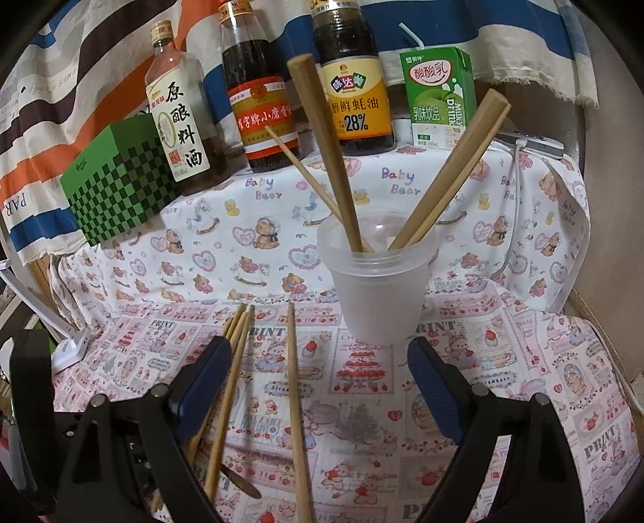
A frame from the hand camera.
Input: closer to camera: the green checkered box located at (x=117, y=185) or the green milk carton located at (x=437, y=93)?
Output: The green milk carton is in front.
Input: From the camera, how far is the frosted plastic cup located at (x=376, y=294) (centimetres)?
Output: Approximately 17.3 cm.
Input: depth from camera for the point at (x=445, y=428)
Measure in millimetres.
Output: Maybe 65 mm.
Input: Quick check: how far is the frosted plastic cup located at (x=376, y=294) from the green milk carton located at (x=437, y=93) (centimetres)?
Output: They're about 19.5 cm apart.
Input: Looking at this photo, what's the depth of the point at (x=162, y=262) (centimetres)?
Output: I'd estimate 29.5 cm.
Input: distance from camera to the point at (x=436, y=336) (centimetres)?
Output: The depth is 20.4 cm.
